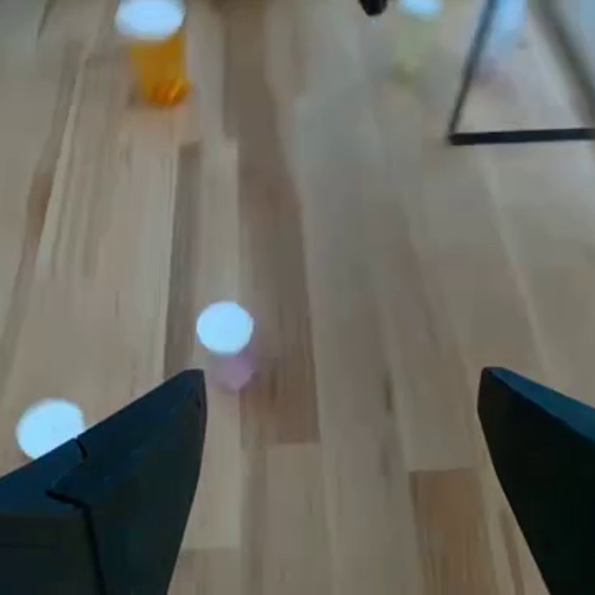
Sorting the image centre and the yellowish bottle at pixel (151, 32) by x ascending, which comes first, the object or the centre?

the object

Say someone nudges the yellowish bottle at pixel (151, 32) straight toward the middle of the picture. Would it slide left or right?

right

